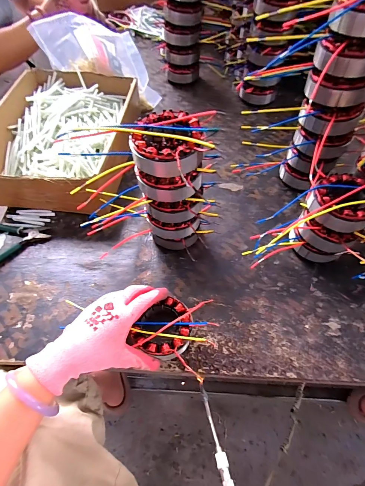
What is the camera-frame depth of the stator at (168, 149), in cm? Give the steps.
Edges: (129, 142), (207, 142)
Physical size across the line of sight ≈ 9.4 cm
Size in the image = 207 - 129 = 78 px
Focal length ≈ 270 px
Distance = focal length · physical size / size in the image = 270 · 9.4 / 78 = 32.5 cm
